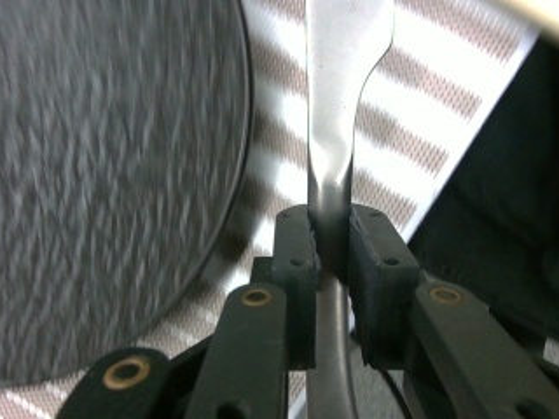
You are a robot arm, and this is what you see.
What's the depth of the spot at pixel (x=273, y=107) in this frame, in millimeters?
about 143 millimeters
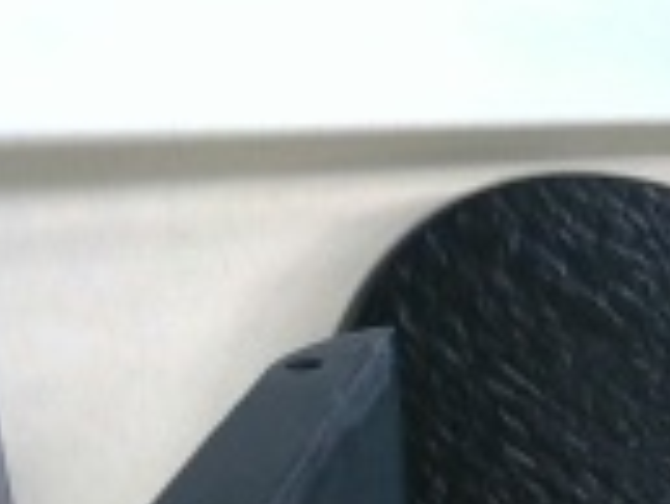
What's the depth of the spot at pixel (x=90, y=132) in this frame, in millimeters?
about 252 millimeters
